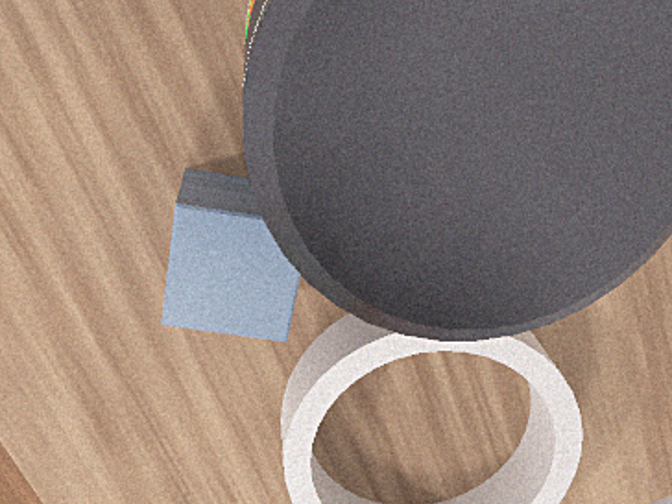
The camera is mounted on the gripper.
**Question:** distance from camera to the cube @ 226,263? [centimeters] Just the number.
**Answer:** 20

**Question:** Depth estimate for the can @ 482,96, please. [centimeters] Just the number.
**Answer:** 11

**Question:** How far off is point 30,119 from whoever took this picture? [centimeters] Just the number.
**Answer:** 22

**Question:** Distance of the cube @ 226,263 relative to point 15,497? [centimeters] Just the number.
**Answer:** 98

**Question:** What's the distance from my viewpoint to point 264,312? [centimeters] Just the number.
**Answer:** 21

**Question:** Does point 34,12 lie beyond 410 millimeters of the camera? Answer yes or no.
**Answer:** no

